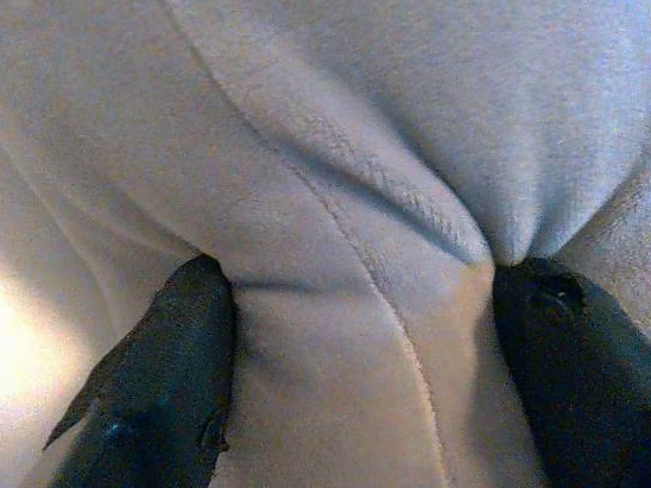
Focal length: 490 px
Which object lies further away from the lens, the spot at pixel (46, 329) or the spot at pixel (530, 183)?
spot at pixel (46, 329)
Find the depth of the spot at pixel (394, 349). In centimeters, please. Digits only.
7.8
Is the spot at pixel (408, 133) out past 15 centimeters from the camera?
No
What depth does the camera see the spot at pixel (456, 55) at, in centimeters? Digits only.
6.8
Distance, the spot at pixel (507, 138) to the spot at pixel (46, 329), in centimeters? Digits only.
13.5
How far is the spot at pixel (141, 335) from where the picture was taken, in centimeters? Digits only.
6.8
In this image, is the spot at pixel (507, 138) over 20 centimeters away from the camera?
No
